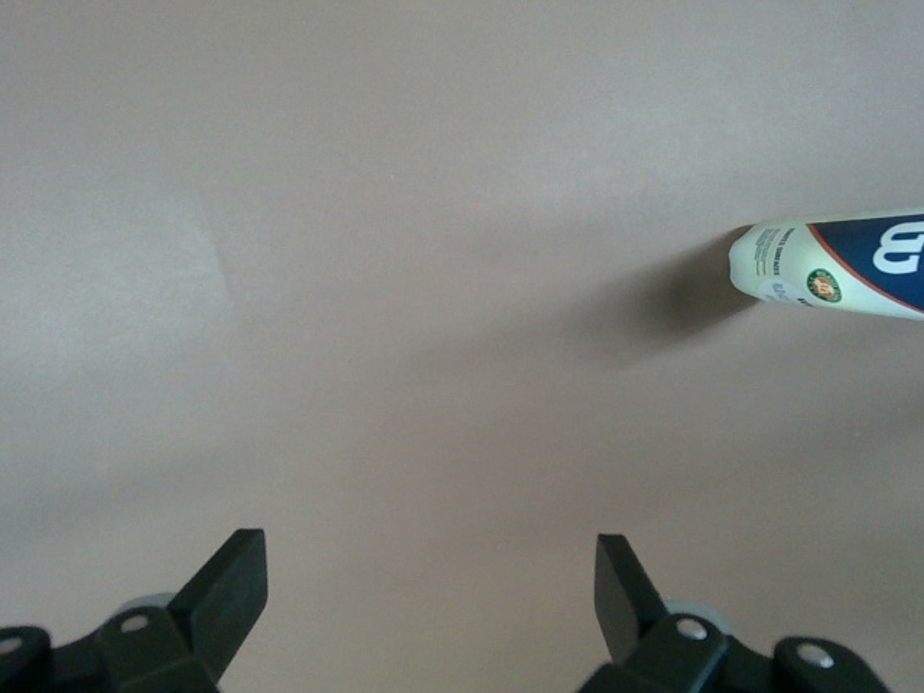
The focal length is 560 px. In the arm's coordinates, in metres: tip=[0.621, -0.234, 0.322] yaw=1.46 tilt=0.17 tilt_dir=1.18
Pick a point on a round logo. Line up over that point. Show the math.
Round logo: pixel (823, 285)
Spot straight below the gripper: (393, 375)
Error right in the picture: about 0.314 m
Error up in the picture: about 0.073 m
Picture right, in the arm's axes = (cos(yaw), sin(yaw)) = (cos(1.46), sin(1.46)) = (0.111, 0.994)
Picture up, in the arm's axes = (-sin(yaw), cos(yaw)) = (-0.994, 0.111)
Move = error right * picture right + error up * picture up = 0.314 * (0.111, 0.994) + 0.073 * (-0.994, 0.111) = (-0.038, 0.320) m
Goal = tip + move = (0.621, -0.234) + (-0.038, 0.320) = (0.583, 0.086) m
Length of the move = sqrt((-0.038)^2 + 0.320^2) = 0.322 m
Lined up to begin with (within 0.02 m)? 0.322 >= 0.02, so no
